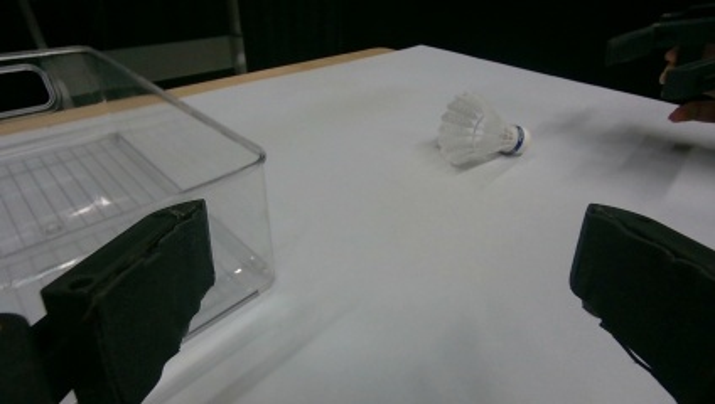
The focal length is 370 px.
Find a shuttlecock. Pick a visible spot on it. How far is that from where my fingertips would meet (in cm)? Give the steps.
Where the fingertips would meet: pixel (388, 226), depth ≈ 11.4 cm
Shuttlecock: pixel (478, 137), depth ≈ 30.3 cm
Forward = object depth − fingertip depth = 30.3 − 11.4 = 18.9 cm
Right of the fingertips ≈ 9.0 cm
Down from the fingertips ≈ -6.2 cm
Distance = √(forward² + right² + down²) = √(18.9² + 9.0² + (-6.2)²) = 21.8 cm
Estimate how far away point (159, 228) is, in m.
0.074
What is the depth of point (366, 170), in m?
0.308
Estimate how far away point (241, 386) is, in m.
0.156
